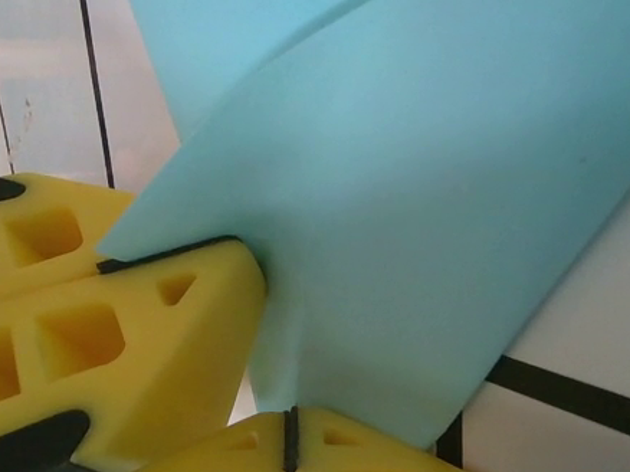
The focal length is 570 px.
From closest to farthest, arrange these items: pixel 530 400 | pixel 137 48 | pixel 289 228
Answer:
pixel 530 400, pixel 289 228, pixel 137 48

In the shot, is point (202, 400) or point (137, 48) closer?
point (202, 400)

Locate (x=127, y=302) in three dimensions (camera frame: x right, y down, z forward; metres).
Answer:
(-0.025, 0.009, 0.075)

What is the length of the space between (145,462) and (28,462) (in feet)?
0.049

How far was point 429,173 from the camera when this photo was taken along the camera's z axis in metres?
0.066

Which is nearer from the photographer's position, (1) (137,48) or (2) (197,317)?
(2) (197,317)

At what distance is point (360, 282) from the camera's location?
7.8 cm

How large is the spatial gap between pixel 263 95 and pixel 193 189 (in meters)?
0.017

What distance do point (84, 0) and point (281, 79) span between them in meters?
0.080

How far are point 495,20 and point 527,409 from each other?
0.041 metres

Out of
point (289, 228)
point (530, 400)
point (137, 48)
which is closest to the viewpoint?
point (530, 400)

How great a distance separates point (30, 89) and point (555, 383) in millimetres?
172

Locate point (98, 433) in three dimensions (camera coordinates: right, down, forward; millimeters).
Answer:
(-24, 22, 62)

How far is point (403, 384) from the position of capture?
7.7cm

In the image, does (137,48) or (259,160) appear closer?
(259,160)

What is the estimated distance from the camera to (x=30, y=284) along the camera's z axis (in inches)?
2.97

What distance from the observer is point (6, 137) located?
209 millimetres

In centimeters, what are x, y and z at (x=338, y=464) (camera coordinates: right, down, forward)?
(0.3, 2.9, 7.2)

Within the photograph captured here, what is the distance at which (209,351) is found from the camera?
8.0 cm

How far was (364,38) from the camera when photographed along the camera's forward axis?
0.067 metres

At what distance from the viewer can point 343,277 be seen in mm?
80

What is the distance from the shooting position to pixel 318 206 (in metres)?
0.080
